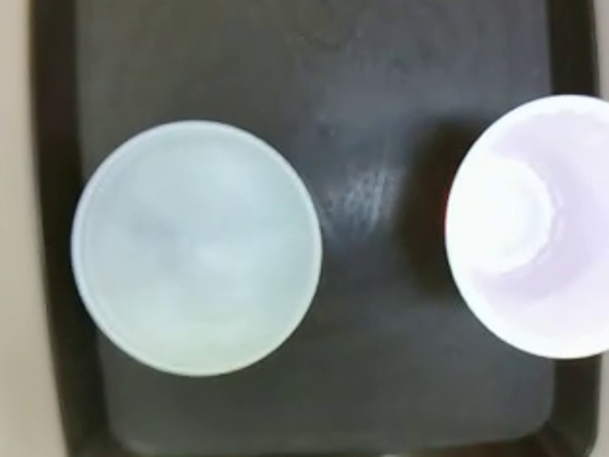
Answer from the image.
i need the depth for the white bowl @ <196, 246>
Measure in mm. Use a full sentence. From the viewpoint of this photo, the white bowl @ <196, 246> is 353 mm away.
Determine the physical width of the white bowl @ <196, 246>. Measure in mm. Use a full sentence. The width of the white bowl @ <196, 246> is 113 mm.
